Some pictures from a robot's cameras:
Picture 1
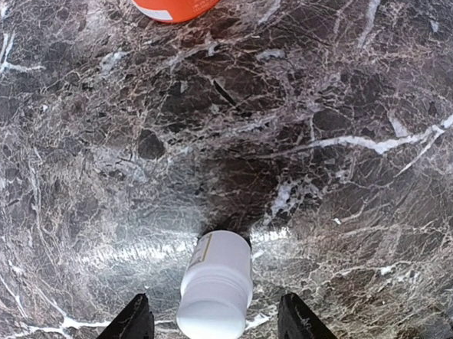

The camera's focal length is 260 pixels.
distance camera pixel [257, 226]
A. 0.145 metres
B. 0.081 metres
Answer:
A.
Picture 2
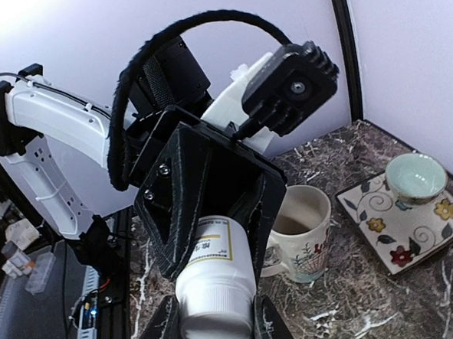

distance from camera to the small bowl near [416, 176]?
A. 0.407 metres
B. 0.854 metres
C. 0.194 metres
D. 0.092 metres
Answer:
A.
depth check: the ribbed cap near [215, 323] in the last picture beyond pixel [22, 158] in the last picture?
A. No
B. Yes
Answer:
A.
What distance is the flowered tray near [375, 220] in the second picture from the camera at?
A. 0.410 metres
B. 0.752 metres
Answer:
A.
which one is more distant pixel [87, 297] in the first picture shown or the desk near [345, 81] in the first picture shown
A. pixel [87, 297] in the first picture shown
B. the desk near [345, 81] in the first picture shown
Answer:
A.
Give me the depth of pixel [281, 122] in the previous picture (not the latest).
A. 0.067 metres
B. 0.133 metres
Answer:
B.
